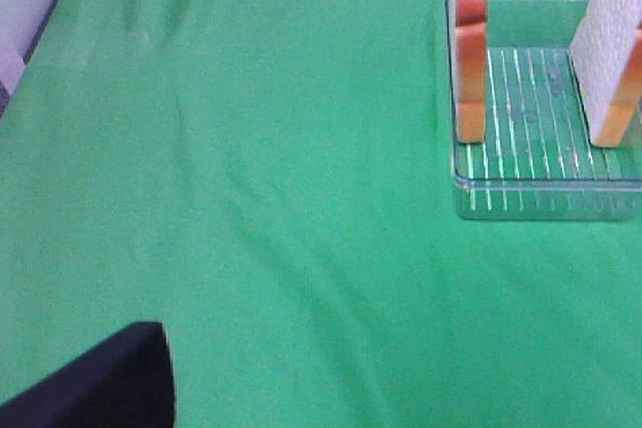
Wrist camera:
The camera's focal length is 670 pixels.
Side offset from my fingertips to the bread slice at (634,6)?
Right 13.8 cm
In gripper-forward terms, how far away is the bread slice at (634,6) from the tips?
~32.9 cm
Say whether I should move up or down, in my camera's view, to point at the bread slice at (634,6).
Up
